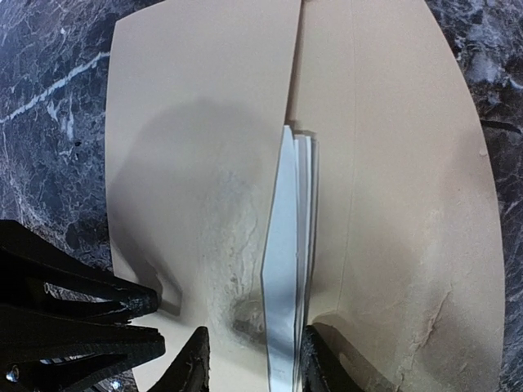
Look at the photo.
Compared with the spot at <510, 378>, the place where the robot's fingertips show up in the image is higher.
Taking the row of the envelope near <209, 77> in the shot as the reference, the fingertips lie below it.
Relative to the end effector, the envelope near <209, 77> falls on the left.
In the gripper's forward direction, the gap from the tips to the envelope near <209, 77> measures 43 mm.
